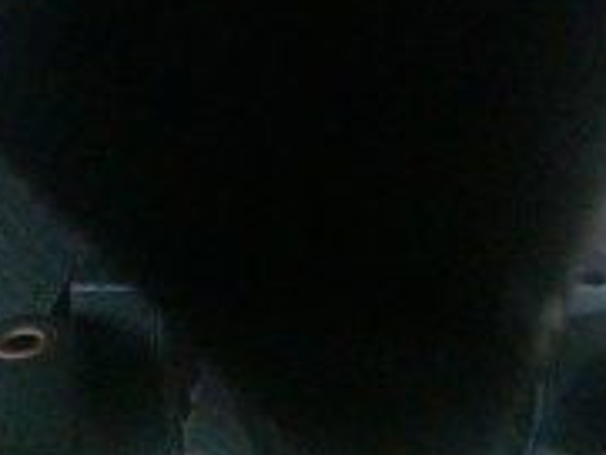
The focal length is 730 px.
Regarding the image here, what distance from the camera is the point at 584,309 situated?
77 mm

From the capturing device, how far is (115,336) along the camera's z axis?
3.02 inches

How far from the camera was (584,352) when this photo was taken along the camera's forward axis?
0.08 m

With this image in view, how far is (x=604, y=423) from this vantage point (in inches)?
3.20

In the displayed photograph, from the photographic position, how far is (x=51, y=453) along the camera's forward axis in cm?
5.9

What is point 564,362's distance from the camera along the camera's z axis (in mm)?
79

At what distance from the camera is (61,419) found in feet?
0.20

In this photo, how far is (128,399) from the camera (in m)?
0.08
